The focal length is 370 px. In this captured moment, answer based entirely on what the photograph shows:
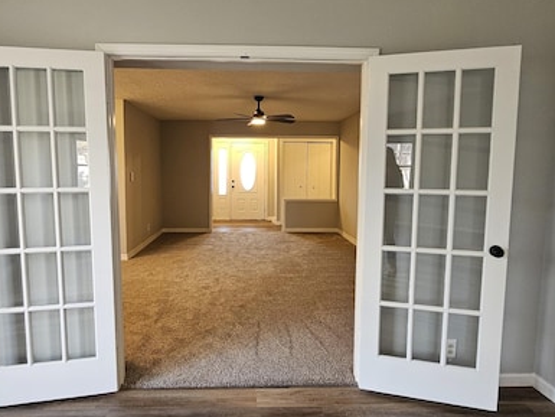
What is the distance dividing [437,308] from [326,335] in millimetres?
1085

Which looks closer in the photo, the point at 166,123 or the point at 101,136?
the point at 101,136

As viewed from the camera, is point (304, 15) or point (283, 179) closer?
point (304, 15)

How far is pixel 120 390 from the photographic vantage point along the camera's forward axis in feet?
7.61

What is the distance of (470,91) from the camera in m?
2.24

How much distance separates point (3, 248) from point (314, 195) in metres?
7.66

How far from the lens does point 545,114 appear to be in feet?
7.75

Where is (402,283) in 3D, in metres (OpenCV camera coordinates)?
(0.78, 0.47, 2.40)

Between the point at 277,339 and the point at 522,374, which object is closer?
the point at 522,374

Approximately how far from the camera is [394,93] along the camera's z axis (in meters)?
2.30

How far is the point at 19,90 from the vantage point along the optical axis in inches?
81.2

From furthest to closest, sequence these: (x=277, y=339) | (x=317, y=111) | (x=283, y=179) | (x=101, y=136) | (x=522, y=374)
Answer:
(x=283, y=179), (x=317, y=111), (x=277, y=339), (x=522, y=374), (x=101, y=136)

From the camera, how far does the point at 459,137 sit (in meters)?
2.24

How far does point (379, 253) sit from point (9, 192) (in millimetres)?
2232

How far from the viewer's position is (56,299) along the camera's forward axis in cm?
222

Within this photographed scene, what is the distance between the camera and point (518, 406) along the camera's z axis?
2.33 metres

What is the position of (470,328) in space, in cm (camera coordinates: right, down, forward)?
(119, 74, 238)

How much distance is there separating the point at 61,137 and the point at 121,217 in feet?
11.6

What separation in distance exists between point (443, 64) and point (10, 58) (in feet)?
7.97

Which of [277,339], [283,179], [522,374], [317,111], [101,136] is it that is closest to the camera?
[101,136]

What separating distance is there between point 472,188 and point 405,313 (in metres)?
0.88

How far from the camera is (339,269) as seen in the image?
5351 millimetres

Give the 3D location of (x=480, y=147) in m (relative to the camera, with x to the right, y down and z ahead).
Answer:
(1.19, -0.36, 2.26)
